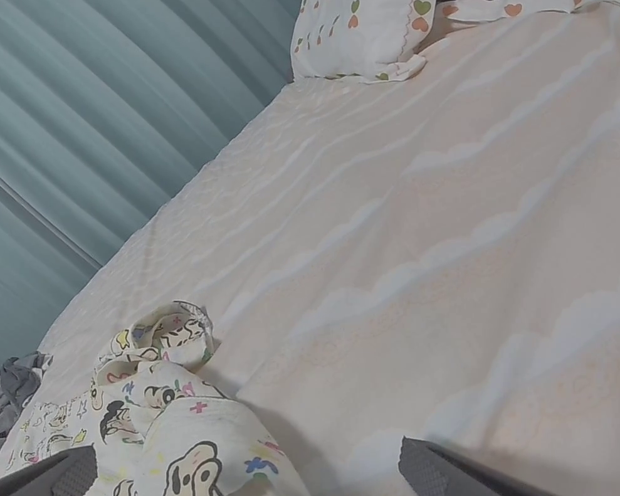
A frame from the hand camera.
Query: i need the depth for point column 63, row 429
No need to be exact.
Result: 274 mm
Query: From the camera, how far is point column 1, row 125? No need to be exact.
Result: 1069 mm
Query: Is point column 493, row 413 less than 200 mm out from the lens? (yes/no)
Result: yes
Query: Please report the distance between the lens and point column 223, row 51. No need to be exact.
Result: 1245 mm
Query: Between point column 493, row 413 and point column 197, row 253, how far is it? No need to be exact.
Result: 381 mm
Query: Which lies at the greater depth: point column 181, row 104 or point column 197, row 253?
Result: point column 181, row 104
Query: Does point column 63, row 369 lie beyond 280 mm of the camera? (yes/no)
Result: yes
